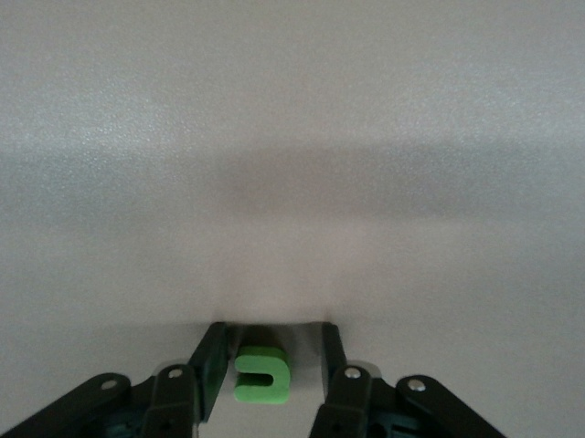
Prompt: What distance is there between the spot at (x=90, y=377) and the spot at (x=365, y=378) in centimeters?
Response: 12.4 cm.

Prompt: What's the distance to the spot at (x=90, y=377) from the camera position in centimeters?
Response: 15.7 cm.

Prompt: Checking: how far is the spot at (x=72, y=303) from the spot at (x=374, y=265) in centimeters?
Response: 13.0 cm.

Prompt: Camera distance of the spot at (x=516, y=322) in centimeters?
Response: 15.6 cm.

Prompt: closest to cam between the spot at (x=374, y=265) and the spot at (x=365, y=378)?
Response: The spot at (x=365, y=378).

